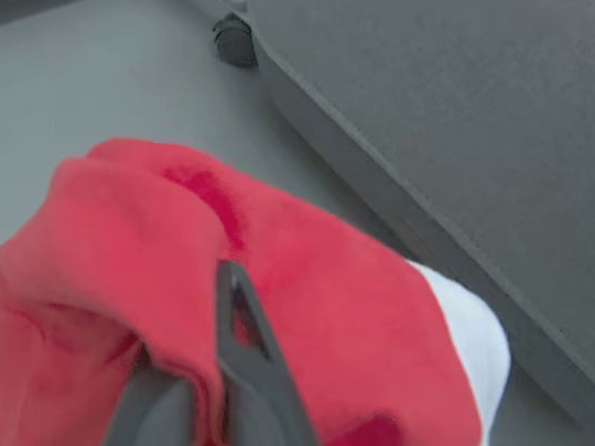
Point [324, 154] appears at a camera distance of 534 mm.
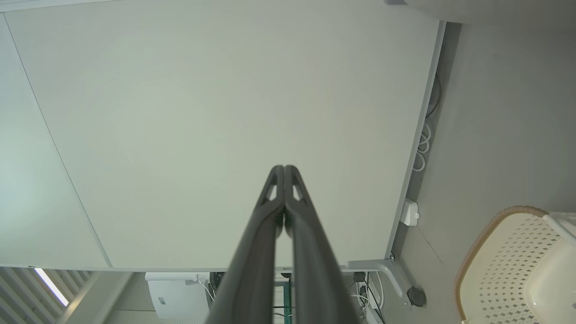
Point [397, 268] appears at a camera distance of 973 mm.
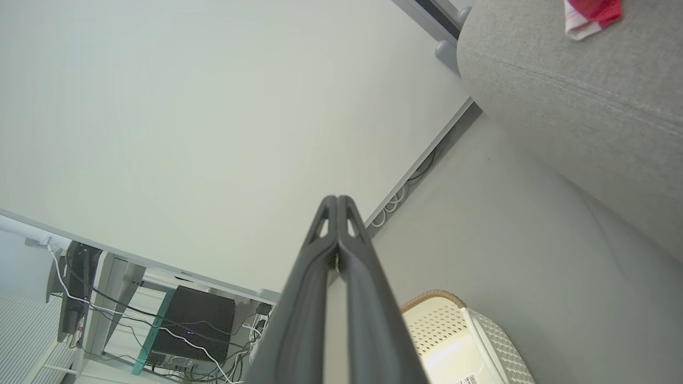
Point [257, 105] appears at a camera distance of 610 mm.
